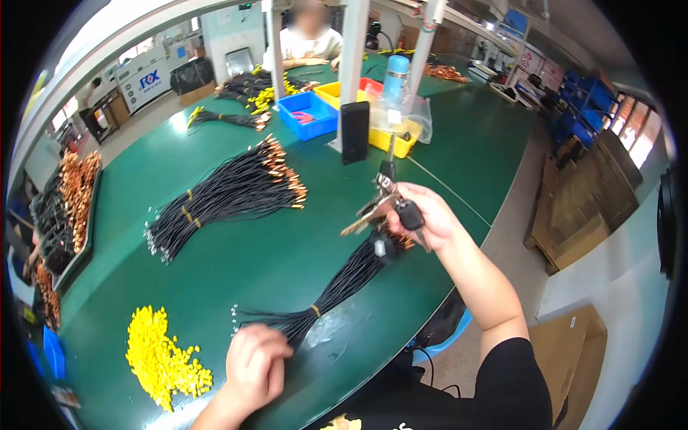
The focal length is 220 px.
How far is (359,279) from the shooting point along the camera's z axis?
0.387 meters

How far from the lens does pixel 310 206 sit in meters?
0.485

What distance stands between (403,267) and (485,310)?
18.5cm

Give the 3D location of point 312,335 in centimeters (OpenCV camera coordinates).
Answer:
(-5.0, 19.0, 33.9)

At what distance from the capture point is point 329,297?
0.359 meters

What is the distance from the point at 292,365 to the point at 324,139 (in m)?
0.575

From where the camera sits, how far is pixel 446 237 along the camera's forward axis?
0.887ft

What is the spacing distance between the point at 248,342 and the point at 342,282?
0.681 ft

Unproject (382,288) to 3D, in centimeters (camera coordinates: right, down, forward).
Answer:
(7.7, 12.1, 39.4)

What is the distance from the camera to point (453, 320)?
0.595 meters

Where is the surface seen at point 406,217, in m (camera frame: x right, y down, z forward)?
(0.085, -0.008, 0.275)

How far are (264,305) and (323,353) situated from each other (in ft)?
0.454

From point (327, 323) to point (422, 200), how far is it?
0.255 m

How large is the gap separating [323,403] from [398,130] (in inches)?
26.59

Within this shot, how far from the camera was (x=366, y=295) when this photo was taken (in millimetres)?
386

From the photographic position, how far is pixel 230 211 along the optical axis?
46.2 cm

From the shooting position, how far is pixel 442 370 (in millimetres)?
905

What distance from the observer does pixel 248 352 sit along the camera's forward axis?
0.183 m
